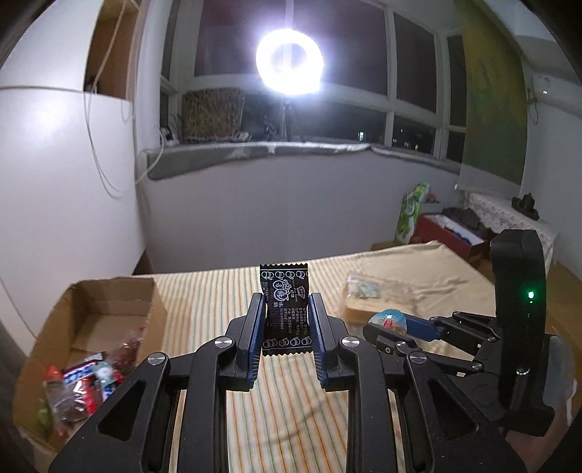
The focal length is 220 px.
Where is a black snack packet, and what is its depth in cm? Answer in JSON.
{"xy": [286, 306], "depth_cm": 11.0}
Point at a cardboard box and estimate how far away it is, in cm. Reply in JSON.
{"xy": [120, 291], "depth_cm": 24.4}
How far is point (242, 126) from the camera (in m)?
1.244
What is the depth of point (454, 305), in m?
0.295
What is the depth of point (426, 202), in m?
0.872
